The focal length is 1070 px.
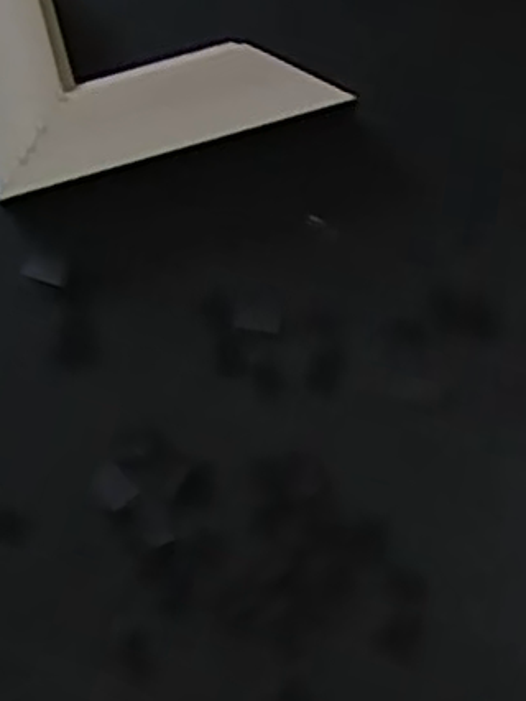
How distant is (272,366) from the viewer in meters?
0.57

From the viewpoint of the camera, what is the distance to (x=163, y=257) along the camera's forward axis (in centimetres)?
58.0

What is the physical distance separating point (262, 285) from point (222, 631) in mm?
178

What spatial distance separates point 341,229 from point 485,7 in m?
0.15

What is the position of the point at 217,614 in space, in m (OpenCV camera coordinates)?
(-0.022, 0.131, 0.543)

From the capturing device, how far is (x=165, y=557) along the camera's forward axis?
0.55m

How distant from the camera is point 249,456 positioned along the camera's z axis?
1.833 feet

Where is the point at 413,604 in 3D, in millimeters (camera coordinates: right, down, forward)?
(75, 126, 542)

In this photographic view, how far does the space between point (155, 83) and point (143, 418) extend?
183 mm

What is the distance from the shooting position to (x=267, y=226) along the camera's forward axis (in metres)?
0.58

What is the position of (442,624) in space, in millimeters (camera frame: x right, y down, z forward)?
(90, 135, 539)

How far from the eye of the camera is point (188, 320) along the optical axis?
575 millimetres

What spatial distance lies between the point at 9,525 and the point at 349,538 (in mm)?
176

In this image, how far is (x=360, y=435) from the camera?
1.835ft

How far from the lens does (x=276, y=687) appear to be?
1.753 feet

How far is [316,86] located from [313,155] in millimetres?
37

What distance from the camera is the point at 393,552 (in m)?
0.55

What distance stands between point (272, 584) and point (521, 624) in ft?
0.41
